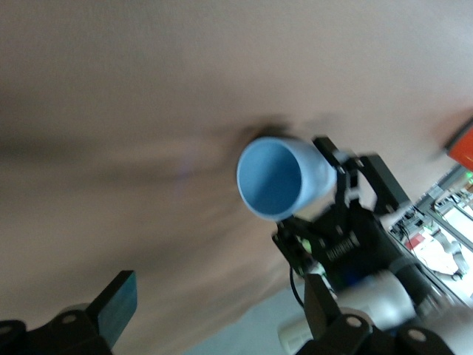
- tool tip to the light-blue cup at x=283, y=173, in tool frame
I need it in centimeters.
= right: 6.2, then up: 5.6, then forward: 17.3
